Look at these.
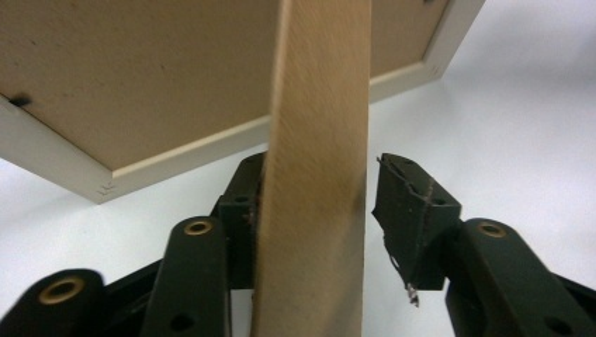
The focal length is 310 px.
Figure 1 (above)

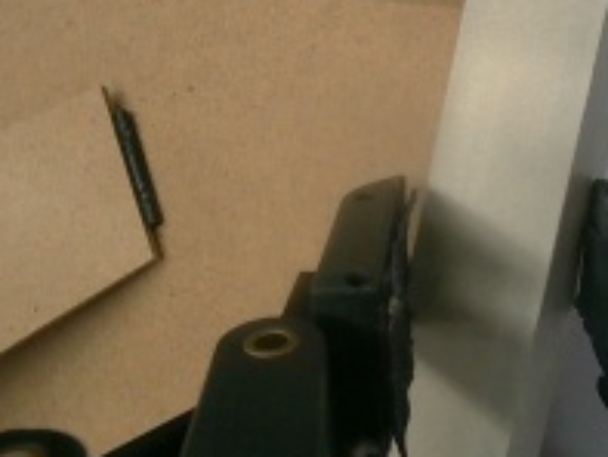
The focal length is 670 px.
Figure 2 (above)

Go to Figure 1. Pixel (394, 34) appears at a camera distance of 0.177 metres.
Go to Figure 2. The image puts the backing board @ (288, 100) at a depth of 0.121 metres.
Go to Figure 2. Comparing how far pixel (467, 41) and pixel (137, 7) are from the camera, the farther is pixel (137, 7).
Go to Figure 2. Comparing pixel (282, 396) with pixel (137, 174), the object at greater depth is pixel (137, 174).
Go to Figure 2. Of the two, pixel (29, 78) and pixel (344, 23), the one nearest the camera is pixel (344, 23).
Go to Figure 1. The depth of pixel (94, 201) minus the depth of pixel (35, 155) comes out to 0.045 metres.
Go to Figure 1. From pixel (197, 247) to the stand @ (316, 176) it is 0.033 metres.
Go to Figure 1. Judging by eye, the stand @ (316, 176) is 0.078 metres from the camera.
